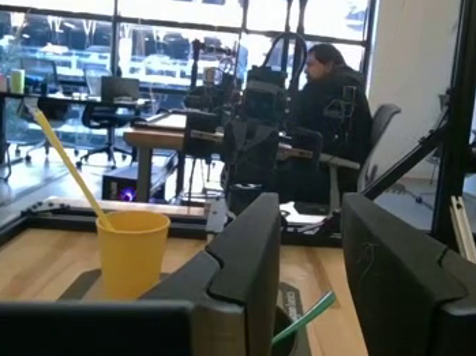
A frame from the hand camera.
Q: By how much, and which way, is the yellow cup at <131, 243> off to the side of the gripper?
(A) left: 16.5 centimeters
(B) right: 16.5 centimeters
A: A
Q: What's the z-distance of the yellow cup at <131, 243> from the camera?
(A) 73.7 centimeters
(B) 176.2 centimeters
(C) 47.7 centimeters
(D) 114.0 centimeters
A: C
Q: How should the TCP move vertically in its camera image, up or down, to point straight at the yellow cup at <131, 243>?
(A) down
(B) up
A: A
